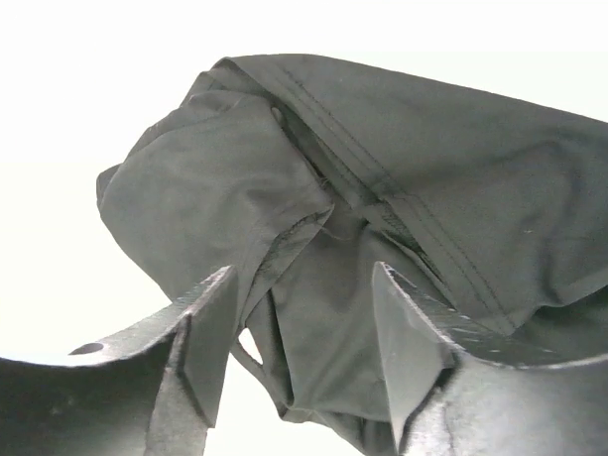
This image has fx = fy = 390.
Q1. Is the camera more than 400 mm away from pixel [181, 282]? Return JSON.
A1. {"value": false}

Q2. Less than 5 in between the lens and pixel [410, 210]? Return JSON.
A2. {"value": false}

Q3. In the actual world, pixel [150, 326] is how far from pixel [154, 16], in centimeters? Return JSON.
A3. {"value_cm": 27.1}

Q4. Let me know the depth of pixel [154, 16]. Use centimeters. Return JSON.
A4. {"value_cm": 28.1}

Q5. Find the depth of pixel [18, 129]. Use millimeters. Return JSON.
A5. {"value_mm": 371}

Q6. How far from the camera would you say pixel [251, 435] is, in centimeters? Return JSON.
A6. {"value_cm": 29.6}

